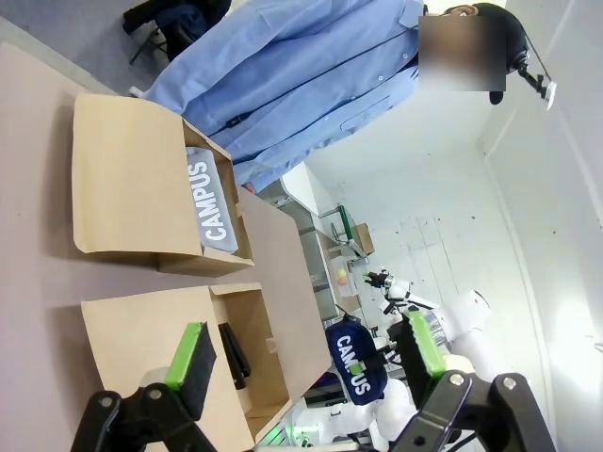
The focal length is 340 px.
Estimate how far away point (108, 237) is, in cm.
33.4
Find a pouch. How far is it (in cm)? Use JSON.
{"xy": [212, 201], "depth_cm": 54.1}
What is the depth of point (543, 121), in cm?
218.6
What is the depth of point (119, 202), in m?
0.359
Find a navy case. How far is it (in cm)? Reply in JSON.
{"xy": [357, 353], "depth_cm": 75.0}
